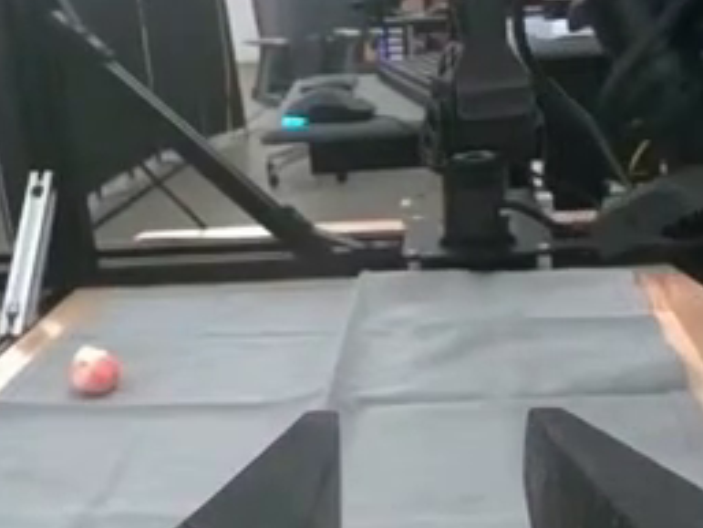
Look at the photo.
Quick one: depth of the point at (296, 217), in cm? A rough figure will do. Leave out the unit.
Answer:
78
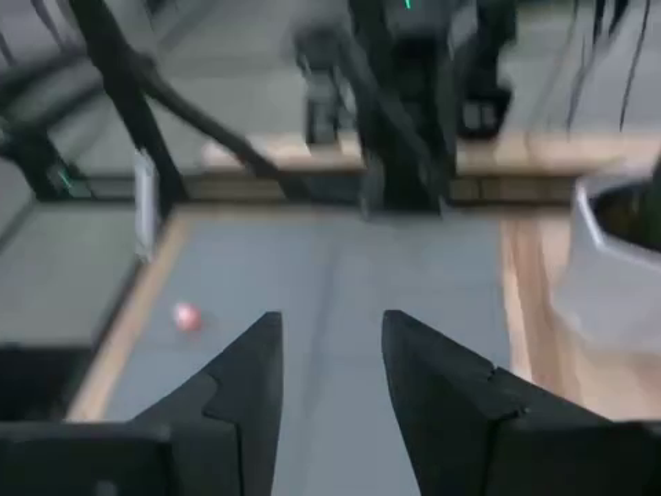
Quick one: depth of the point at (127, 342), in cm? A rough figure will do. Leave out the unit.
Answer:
53
